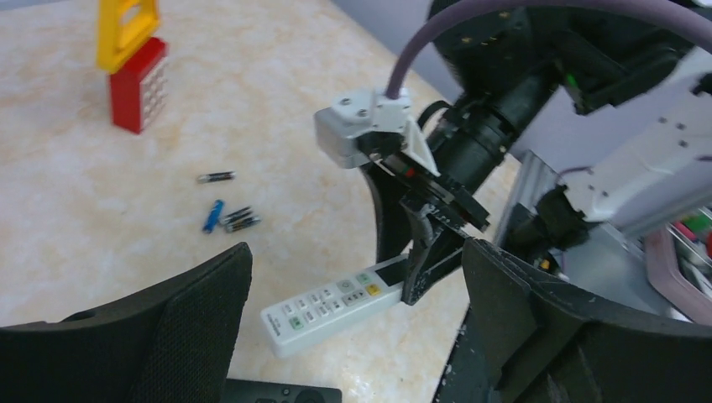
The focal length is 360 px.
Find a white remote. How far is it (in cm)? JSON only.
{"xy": [310, 316], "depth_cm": 27.0}
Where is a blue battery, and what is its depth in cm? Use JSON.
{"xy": [218, 205], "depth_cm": 42.2}
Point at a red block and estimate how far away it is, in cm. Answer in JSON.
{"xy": [137, 83], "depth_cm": 37.6}
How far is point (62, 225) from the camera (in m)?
0.348
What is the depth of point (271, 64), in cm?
61.2
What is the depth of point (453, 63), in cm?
21.7
